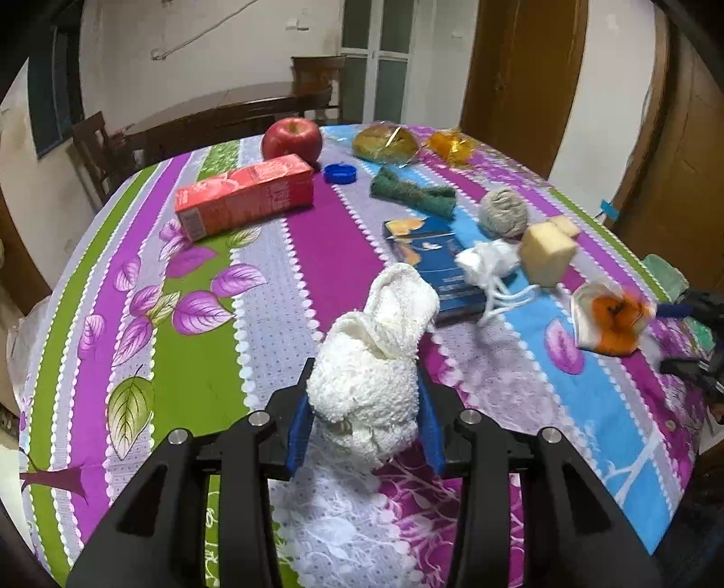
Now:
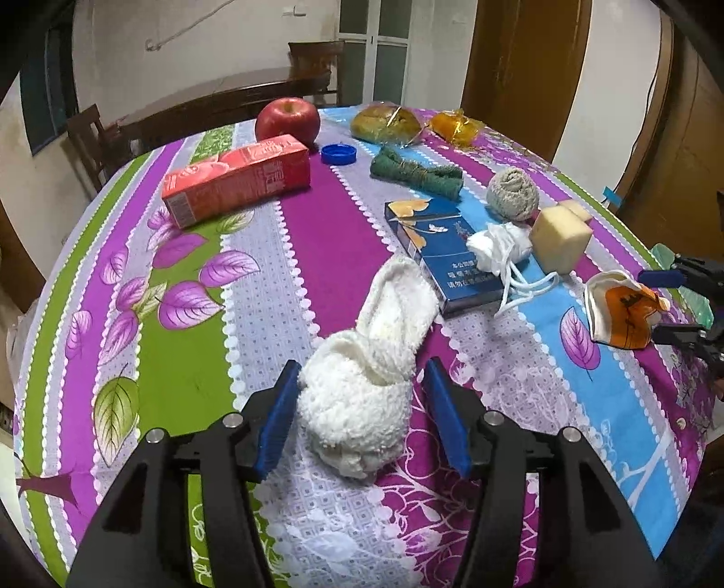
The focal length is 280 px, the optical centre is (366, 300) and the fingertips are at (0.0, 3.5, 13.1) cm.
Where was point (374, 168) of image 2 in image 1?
[374, 187]
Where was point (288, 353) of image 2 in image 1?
[294, 357]
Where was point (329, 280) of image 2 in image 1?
[331, 292]
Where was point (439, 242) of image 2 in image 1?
[432, 259]
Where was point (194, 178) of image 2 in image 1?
[205, 194]
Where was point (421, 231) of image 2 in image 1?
[416, 249]
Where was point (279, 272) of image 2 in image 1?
[286, 285]
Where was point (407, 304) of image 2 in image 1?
[406, 302]
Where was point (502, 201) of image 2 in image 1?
[493, 219]
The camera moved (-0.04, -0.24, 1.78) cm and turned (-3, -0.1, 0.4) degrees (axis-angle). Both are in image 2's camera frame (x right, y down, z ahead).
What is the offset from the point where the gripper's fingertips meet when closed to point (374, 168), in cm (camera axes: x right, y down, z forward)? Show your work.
In image 1: (374, 187)
Lens distortion: small
Corrected for the turn = (374, 187) rotated by (3, 0.1, -0.4) degrees = (374, 170)
Disparity in y = 170 − 168 = 2 px, too small to triangulate
Estimated depth ≈ 25.5 cm
Right of the camera ≈ 0.8 cm
Down from the camera ≈ -13.1 cm
Offset = (right, down, depth) − fingertips = (0.8, -13.1, 25.5) − (0.0, 3.5, 13.1) = (0.8, -16.6, 12.4) cm
Is that point where the fingertips would close? no
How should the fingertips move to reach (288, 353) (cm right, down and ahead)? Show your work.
In image 1: (294, 357)
Lens distortion: small
Corrected for the turn = (294, 357) rotated by (3, 0.1, -0.4) degrees = (296, 342)
Disparity in y = 342 − 353 = -11 px
Pixels from centre = 342 − 300 = 42 px
Depth = (focal length × move down − pixels from centre × move ahead) ÷ disparity = (280 × (-0.24) − 42 × 1.78) ÷ (-11) = (-67.2 − 74.76) ÷ (-11) = -141.96 ÷ (-11) = 12.9 cm
Right of the camera ≈ -3.7 cm
Down from the camera ≈ 2.6 cm
Offset = (right, down, depth) − fingertips = (-3.7, 2.6, 12.9) − (0.0, 3.5, 13.1) = (-3.7, -0.9, -0.2) cm
Is that point where the fingertips would close? maybe
